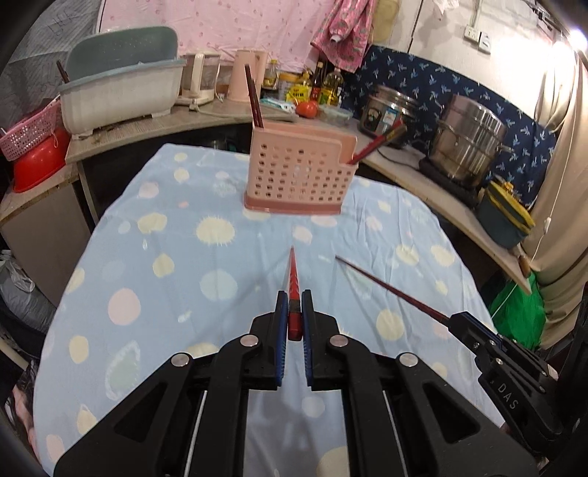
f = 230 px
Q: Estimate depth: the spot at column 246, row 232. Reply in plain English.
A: Depth: 34.9 centimeters.
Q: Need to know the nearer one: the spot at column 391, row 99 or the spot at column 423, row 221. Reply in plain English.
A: That's the spot at column 423, row 221.
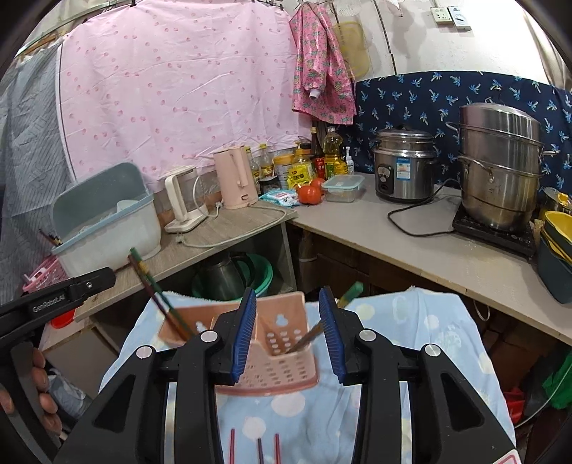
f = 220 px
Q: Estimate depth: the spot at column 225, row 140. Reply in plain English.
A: Depth: 90.2 centimeters.
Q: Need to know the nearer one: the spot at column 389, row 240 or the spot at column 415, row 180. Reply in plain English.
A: That's the spot at column 389, row 240.
